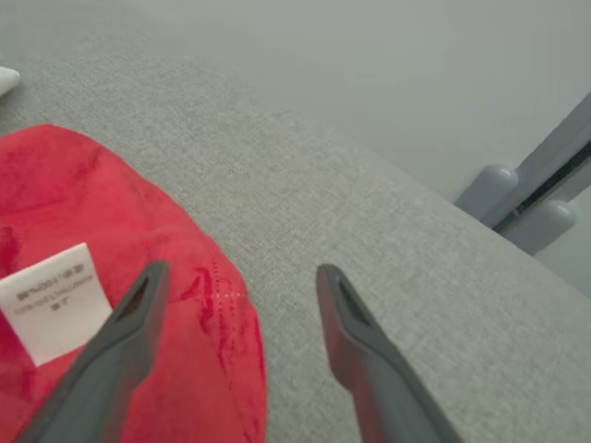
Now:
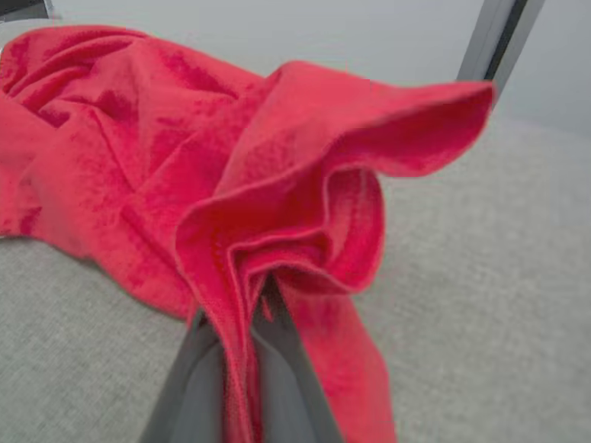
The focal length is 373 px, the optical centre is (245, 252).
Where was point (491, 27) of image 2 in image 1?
[569, 94]
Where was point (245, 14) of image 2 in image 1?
out of view
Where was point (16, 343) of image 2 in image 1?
out of view
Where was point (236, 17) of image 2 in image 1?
out of view
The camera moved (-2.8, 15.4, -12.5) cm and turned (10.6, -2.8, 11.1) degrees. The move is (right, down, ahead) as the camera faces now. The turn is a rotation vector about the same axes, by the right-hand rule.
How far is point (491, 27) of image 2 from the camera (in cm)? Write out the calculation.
Same point in image 1: (569, 94)
Lens distortion: too large to triangulate
Depth ≈ 47.9 cm
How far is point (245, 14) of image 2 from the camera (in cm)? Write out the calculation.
Same point in image 1: out of view, so can't triangulate
Depth ≈ 66.1 cm
